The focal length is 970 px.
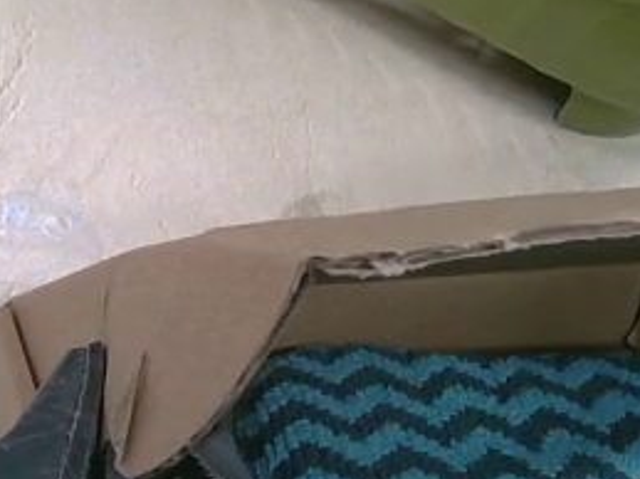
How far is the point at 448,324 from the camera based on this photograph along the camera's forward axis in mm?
225

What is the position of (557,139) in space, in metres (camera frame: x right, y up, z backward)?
(0.079, 0.034, -0.344)

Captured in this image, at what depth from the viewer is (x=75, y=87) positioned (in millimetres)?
273

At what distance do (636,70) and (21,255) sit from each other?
0.19m

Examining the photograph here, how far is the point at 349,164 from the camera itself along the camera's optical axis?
0.30 metres

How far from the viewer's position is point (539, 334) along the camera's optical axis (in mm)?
237

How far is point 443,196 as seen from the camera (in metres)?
0.31

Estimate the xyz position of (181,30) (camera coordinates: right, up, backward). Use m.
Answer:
(-0.044, 0.066, -0.299)

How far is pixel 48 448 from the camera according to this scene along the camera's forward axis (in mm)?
102

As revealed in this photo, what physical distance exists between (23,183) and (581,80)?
178 mm

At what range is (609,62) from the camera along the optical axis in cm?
30.8

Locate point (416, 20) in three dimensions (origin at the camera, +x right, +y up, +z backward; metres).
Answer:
(0.032, 0.076, -0.343)

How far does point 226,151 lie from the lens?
28.5cm

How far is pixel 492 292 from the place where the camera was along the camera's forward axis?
229 millimetres
